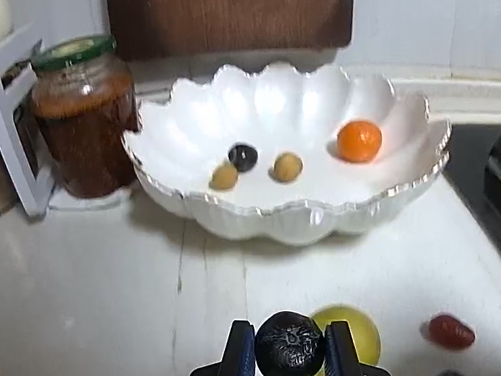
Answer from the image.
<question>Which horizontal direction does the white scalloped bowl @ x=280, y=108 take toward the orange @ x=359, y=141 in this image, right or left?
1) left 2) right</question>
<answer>2</answer>
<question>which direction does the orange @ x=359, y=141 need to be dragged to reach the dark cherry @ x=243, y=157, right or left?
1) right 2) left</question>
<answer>2</answer>
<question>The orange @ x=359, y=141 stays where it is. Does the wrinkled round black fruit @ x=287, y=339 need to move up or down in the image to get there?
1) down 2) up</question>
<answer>2</answer>
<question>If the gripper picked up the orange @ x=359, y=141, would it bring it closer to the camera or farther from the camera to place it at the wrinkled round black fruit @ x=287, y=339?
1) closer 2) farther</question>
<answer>1</answer>
